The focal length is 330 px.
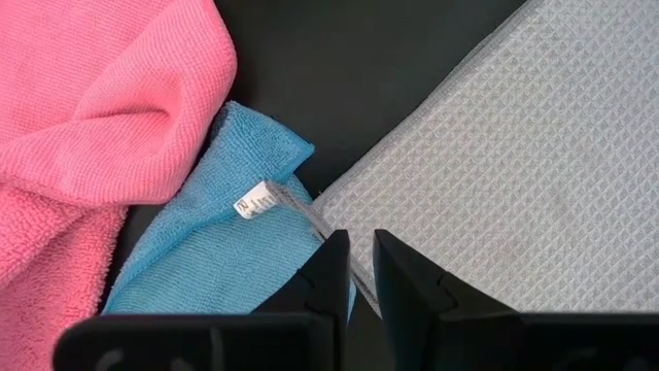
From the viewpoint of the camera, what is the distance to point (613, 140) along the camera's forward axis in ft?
0.666

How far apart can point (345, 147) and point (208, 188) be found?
0.079m

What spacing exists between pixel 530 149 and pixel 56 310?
0.922 ft

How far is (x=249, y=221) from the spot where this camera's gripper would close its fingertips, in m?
0.087

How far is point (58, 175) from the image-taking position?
0.510 ft

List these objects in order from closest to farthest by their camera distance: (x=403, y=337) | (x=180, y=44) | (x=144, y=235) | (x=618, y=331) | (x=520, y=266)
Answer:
(x=618, y=331) → (x=403, y=337) → (x=180, y=44) → (x=144, y=235) → (x=520, y=266)

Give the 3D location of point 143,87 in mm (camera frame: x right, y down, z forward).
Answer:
(-88, -47, 154)

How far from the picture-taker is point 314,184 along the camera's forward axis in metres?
0.195

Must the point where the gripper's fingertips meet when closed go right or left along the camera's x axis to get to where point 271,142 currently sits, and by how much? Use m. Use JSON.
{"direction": "left", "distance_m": 0.042}

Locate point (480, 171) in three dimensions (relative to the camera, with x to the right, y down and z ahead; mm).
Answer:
(89, -10, 199)

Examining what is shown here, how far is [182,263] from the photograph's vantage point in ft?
0.586

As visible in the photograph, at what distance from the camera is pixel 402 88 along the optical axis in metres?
0.196

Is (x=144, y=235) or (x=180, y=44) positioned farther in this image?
(x=144, y=235)

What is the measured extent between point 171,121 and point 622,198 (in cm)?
26.5

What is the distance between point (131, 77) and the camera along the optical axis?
15.3cm

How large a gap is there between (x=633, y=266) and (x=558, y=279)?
1.98 inches

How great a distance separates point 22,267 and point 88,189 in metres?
0.049

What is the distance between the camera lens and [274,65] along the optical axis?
0.191m

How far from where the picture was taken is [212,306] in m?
0.174

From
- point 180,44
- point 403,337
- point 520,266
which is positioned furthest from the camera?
point 520,266

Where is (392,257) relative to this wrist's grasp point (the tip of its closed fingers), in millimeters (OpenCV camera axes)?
(5, -2, -26)

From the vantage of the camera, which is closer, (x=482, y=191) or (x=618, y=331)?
(x=618, y=331)

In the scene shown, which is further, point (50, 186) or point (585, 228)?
point (585, 228)

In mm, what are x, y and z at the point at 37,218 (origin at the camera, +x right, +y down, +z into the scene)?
(-141, 15, 158)

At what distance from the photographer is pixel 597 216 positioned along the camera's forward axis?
0.671ft

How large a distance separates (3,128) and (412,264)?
0.724 feet

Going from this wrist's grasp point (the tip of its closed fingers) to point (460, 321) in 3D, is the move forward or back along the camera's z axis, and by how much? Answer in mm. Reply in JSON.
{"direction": "back", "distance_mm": 58}
